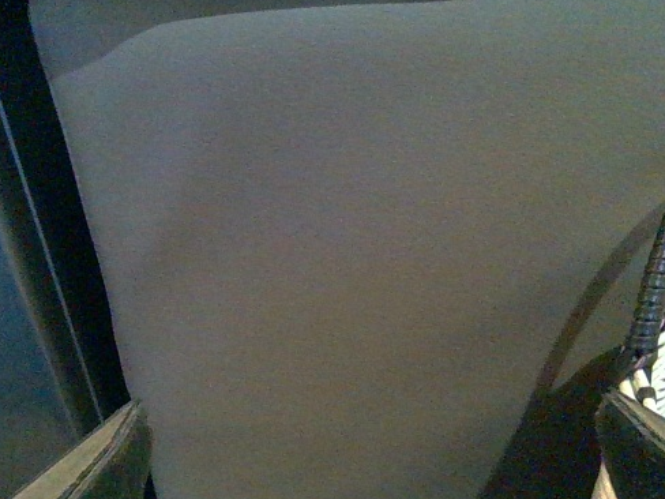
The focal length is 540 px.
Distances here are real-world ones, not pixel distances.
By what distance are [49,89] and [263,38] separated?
0.12 meters

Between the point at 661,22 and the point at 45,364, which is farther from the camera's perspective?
the point at 45,364

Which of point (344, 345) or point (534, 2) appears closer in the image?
point (534, 2)

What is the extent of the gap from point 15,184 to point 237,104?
0.413 feet

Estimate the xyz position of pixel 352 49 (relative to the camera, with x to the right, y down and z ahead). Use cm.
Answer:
(0.9, -9.5, 26.6)

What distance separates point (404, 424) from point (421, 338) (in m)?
0.07

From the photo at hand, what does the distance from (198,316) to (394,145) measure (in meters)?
0.15

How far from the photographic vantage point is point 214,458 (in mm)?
382

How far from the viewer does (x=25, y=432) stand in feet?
1.11

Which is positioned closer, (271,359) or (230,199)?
(230,199)

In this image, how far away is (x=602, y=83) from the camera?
27.7cm

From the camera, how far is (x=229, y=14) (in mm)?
258

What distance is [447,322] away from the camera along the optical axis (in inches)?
13.13

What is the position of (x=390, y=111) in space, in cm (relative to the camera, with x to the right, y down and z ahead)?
(2.9, -6.9, 27.9)

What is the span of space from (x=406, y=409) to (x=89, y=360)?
213mm

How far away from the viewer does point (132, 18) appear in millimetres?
257

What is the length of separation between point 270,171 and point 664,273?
0.19m

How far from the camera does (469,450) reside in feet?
1.25

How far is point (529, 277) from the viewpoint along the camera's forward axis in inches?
12.64

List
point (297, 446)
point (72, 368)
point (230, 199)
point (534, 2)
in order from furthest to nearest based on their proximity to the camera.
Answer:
point (297, 446) > point (72, 368) > point (230, 199) > point (534, 2)

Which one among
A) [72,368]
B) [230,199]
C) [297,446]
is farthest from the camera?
[297,446]

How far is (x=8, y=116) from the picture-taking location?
0.27 m

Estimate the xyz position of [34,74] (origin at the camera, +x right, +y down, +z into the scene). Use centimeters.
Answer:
(-15.5, -9.1, 28.2)
